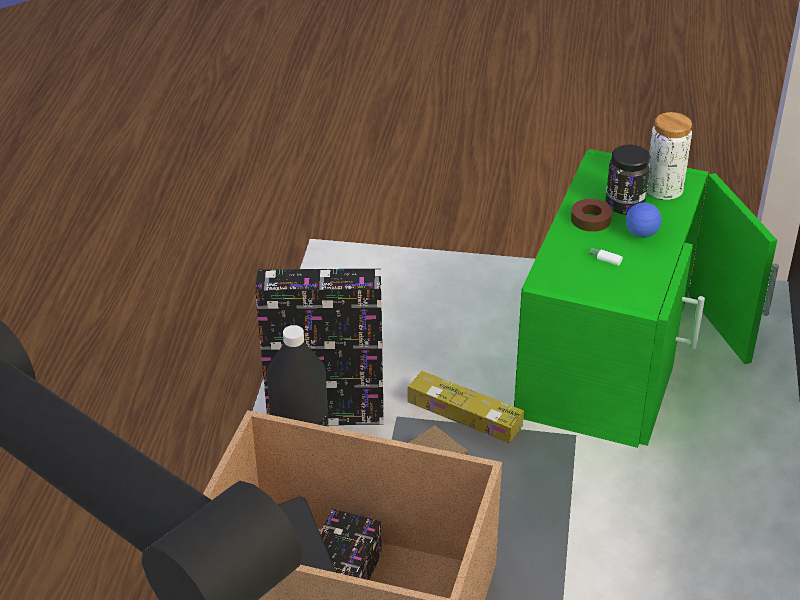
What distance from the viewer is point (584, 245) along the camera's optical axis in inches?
88.62

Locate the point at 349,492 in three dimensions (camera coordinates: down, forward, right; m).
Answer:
(0.285, 2.073, -0.075)

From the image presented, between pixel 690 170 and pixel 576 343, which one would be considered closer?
pixel 576 343

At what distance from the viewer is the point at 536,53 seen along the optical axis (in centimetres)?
466.6

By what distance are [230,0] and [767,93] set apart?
1887 mm

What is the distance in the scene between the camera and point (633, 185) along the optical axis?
227.0 centimetres

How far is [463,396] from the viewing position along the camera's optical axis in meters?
2.32

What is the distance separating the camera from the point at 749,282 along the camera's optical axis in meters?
2.35

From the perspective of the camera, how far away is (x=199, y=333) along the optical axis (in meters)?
3.58

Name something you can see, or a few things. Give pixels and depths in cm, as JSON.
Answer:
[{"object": "plug", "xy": [606, 256], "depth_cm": 221.0}, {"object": "ball", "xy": [643, 220], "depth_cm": 222.7}]

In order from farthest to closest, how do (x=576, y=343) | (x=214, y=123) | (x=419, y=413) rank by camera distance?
(x=214, y=123) > (x=419, y=413) > (x=576, y=343)

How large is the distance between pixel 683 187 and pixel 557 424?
45.0 centimetres

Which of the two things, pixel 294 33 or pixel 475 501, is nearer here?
pixel 475 501

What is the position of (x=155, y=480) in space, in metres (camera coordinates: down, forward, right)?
(0.175, 1.357, -0.237)

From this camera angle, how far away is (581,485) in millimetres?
2218

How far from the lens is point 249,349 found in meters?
3.54

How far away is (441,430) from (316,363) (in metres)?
0.29

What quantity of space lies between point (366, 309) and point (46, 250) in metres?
1.93
